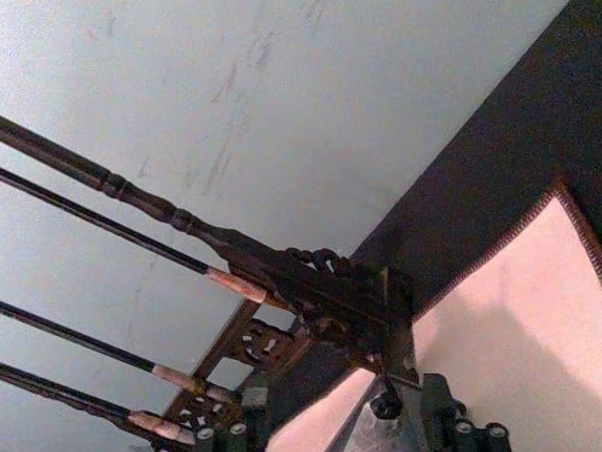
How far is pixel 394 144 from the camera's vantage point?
410mm

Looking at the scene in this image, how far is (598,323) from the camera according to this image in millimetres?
181

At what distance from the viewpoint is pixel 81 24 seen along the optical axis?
382mm

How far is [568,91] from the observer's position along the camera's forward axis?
27.2 cm

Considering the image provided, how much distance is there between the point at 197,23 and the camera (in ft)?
1.21

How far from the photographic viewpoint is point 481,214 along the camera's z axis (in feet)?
0.99

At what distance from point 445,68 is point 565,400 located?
265 millimetres

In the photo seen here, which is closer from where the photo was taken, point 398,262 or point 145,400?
point 398,262

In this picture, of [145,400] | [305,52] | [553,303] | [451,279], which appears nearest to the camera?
[553,303]

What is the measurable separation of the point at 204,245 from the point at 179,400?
0.17 metres

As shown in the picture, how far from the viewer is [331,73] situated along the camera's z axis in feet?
1.25

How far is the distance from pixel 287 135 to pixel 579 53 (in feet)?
0.75

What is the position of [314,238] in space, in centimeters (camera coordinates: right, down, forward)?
(1.5, 1.3, 48.9)

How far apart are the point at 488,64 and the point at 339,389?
275mm

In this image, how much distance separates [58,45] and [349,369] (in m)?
0.35

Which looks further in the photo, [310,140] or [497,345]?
[310,140]

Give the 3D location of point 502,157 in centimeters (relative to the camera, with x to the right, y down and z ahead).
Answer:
(13.3, -4.5, 30.8)

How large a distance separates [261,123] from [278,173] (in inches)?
2.02

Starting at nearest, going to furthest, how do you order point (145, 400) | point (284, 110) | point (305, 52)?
point (305, 52), point (284, 110), point (145, 400)

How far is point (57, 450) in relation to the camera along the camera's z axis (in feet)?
2.96

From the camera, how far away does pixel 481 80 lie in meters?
0.36

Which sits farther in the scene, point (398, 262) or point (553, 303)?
point (398, 262)

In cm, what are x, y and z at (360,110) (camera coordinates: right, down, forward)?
(5.0, -9.5, 39.5)
